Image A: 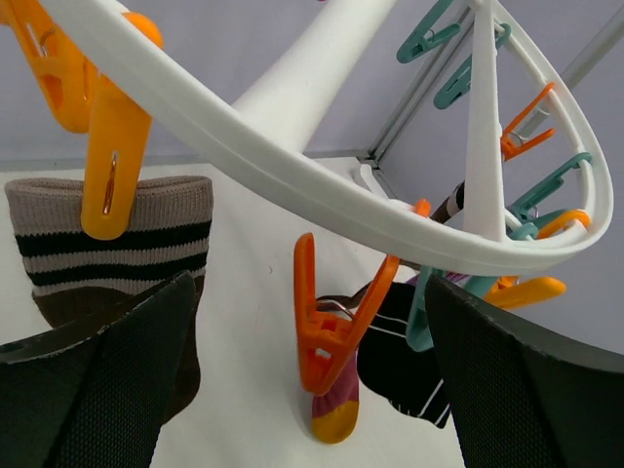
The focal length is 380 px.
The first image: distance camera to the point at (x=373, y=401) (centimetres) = 44.0
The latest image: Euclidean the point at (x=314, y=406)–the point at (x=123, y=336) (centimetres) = 32.8
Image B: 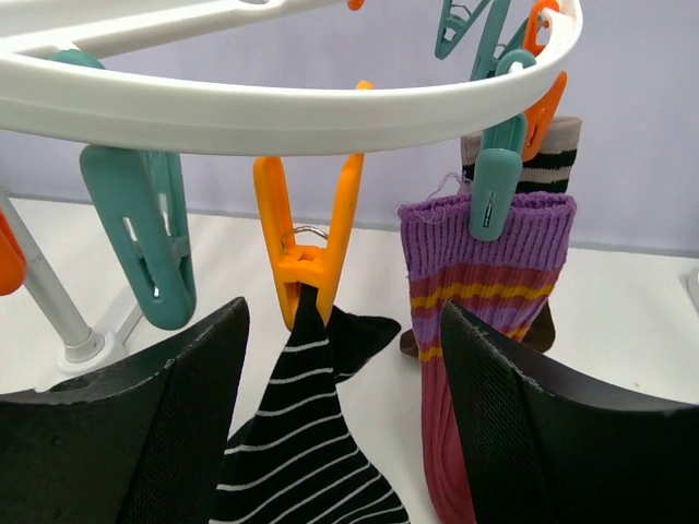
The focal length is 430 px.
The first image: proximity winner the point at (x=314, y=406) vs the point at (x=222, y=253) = point at (x=314, y=406)
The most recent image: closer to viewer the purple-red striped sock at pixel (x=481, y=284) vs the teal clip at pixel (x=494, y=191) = teal clip
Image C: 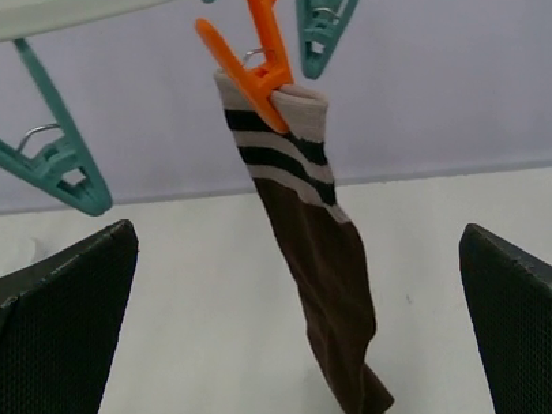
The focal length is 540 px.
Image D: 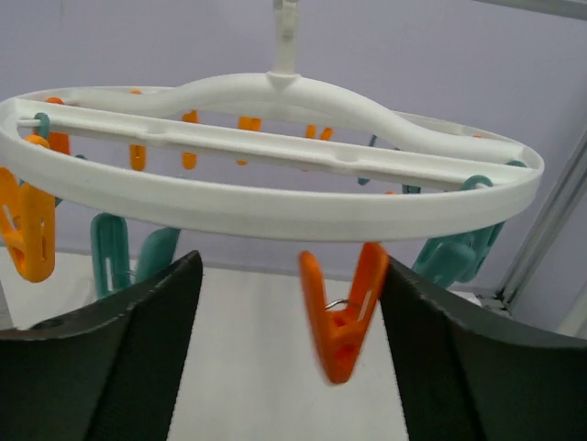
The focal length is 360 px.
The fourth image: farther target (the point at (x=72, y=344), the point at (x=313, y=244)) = point at (x=313, y=244)
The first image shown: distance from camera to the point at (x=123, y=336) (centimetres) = 9.2
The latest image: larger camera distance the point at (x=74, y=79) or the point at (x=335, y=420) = point at (x=74, y=79)
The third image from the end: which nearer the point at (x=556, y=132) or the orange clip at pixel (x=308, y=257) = orange clip at pixel (x=308, y=257)
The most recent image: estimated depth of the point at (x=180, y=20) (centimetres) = 47.9
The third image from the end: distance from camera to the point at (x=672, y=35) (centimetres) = 40.6
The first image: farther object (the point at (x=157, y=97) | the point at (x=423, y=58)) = point at (x=423, y=58)
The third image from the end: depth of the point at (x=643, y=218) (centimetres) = 53.1
